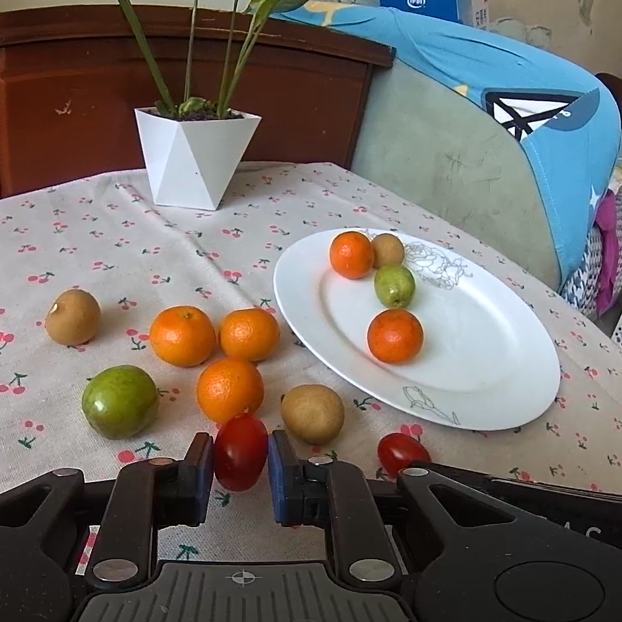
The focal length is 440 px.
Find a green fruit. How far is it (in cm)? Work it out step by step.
Position in the image: (119, 402)
Endpoints: (105, 369), (137, 433)
Apparent size = sqrt((137 - 105)**2 + (433 - 369)**2) = 72 px
Real size ~ 2.9 cm
Depth = focal length * real size / apparent size = 440 * 2.9 / 72 = 17.7 cm
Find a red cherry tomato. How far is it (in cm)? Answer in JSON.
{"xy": [241, 451], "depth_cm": 14.2}
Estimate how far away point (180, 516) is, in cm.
10.0
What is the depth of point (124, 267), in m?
0.283
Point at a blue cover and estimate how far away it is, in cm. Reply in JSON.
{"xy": [537, 126], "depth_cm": 34.0}
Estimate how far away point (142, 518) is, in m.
0.076
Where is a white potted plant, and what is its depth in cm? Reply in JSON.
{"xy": [195, 159], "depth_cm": 33.6}
